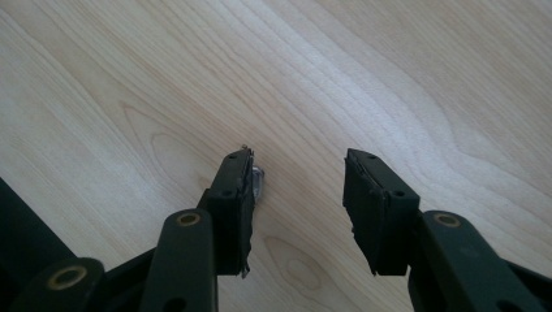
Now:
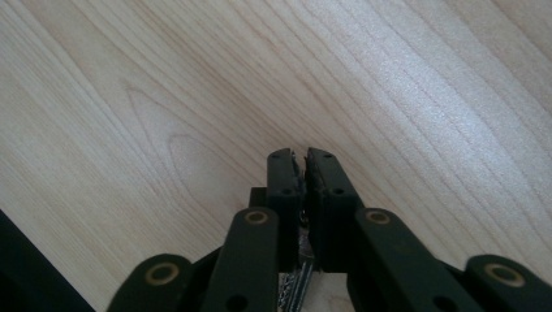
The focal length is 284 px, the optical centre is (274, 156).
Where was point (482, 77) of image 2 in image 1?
[337, 84]
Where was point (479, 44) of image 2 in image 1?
[332, 66]
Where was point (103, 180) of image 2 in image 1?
[104, 170]
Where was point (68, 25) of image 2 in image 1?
[84, 69]
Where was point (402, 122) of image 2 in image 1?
[297, 114]
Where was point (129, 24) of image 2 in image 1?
[125, 66]
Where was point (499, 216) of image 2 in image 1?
hidden
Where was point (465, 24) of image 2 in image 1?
[323, 56]
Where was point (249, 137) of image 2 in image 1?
[204, 131]
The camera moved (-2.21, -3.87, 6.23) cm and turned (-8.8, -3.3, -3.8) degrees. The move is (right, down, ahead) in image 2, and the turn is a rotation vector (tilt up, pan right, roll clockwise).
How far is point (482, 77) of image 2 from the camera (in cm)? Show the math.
Match in image 1: (337, 84)
Lens distortion: small
With the camera's turn undone = (337, 84) rotated by (8.8, 3.3, 3.8) degrees = (365, 39)
Disparity in x = 365 − 482 = -117 px
Pixels from centre = 365 − 274 = 91 px
Depth = (focal length × move right − pixels from centre × move ahead) / disparity = (284 × (-2.21) − 91 × 6.23) / (-117) = (-627.64 − 566.93) / (-117) = -1194.57 / (-117) = 10.2 cm
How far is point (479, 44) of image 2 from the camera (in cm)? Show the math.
Match in image 1: (332, 66)
Lens distortion: small
With the camera's turn undone = (332, 66) rotated by (8.8, 3.3, 3.8) degrees = (361, 18)
Disparity in x = 361 − 479 = -118 px
Pixels from centre = 361 − 274 = 87 px
Depth = (focal length × move right − pixels from centre × move ahead) / disparity = (284 × (-2.21) − 87 × 6.23) / (-118) = (-627.64 − 542.01) / (-118) = -1169.65 / (-118) = 9.9 cm
